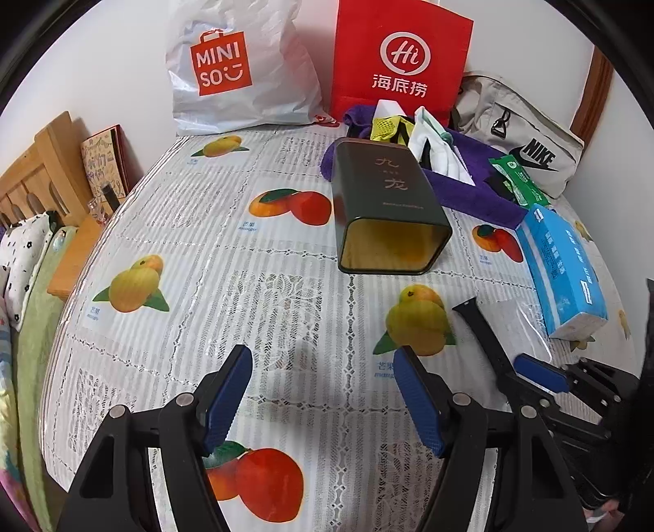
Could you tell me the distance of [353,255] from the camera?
0.613 ft

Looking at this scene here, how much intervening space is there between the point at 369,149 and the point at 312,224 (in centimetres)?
8.9

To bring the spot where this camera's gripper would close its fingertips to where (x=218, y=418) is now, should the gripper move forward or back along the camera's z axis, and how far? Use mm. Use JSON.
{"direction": "back", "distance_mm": 59}

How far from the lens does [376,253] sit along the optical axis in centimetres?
18.4

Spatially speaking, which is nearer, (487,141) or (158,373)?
(158,373)

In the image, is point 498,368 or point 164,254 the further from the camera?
point 164,254

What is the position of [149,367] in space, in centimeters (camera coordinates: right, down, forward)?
(-12.8, 6.1, 14.6)

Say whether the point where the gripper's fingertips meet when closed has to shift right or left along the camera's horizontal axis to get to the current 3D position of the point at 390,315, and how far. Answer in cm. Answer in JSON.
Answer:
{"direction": "right", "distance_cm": 5.1}

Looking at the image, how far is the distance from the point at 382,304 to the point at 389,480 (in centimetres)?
13.0

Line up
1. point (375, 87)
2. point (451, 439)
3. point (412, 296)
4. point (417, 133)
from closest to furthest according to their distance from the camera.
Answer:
1. point (451, 439)
2. point (412, 296)
3. point (417, 133)
4. point (375, 87)

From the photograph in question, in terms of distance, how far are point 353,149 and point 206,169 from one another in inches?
7.77

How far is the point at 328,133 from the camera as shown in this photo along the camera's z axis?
34.7cm

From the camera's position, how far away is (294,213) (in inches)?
9.39

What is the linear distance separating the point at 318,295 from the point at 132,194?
29.4 cm

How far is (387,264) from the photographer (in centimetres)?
19.7

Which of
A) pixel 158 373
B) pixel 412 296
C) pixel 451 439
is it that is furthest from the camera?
pixel 412 296

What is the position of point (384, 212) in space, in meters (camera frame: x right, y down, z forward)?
(0.041, -0.047, 0.157)

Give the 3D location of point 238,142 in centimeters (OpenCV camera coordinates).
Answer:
(-12.7, -21.1, 31.7)

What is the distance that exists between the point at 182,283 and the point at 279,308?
0.088 metres

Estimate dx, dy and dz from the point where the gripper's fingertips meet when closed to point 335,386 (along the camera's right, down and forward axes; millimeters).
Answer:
(8, 32, 23)

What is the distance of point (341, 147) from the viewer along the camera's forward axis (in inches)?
8.15

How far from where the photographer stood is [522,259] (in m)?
0.238

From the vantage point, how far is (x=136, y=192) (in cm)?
25.4

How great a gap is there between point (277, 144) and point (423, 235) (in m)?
0.262

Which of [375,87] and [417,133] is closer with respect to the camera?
[417,133]

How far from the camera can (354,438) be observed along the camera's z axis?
0.136 meters

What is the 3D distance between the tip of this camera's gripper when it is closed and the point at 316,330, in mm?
45
